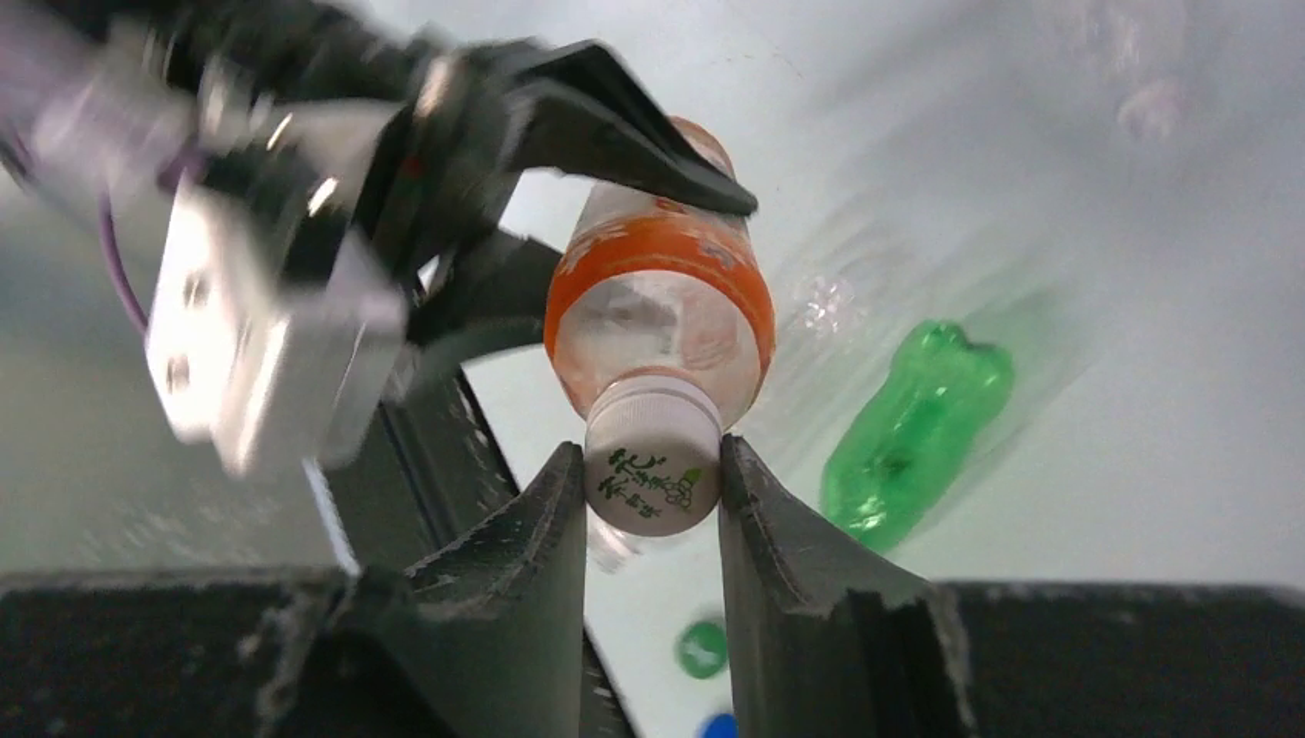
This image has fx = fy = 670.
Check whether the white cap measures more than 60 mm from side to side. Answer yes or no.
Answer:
No
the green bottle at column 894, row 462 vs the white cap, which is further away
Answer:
The green bottle
